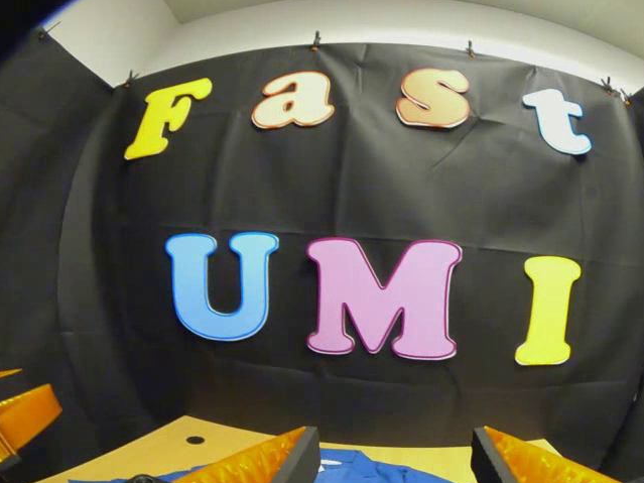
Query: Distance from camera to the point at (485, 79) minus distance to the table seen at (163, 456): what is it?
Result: Approximately 8.0 inches
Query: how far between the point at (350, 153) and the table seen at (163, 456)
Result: Approximately 40.1 inches
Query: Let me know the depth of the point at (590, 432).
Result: Approximately 21.3 inches
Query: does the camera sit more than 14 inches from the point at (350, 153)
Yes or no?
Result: Yes
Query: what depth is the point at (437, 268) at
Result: Approximately 28.2 inches
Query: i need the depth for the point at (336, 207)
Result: Approximately 31.1 inches
